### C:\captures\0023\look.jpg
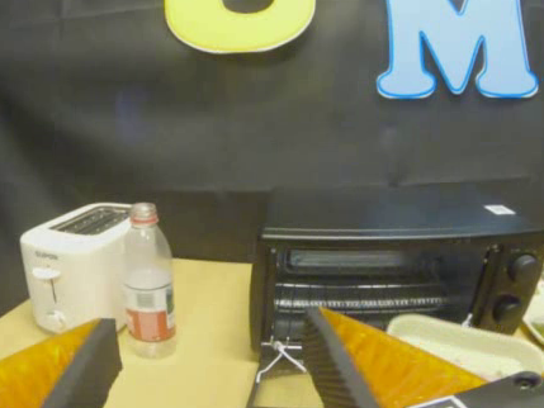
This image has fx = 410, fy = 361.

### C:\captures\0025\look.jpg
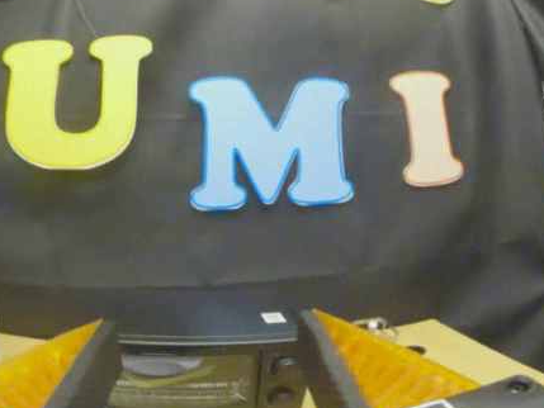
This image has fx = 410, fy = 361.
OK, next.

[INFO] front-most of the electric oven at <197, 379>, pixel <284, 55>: The electric oven at <197, 379>
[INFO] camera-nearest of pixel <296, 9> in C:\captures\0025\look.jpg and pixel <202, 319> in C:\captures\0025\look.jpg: Pixel <202, 319> in C:\captures\0025\look.jpg
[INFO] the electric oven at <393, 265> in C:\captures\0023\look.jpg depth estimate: 669 mm
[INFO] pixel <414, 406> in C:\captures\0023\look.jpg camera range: 87 mm
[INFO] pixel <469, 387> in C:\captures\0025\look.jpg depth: 97 mm
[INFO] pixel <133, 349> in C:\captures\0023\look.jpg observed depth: 519 mm
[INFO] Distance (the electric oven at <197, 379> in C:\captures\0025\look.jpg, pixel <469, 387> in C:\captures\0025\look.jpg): 513 mm
